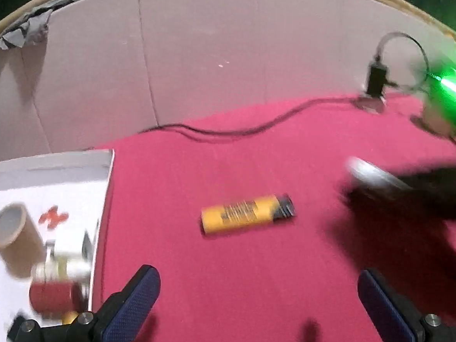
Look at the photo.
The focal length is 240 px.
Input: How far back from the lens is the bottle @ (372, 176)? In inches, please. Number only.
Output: 7.7
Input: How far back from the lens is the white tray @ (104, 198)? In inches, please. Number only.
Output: 7.1
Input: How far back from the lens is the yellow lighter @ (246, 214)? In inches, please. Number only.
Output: 7.9
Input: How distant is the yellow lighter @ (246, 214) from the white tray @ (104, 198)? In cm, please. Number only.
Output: 12.9
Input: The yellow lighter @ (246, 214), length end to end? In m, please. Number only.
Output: 0.081
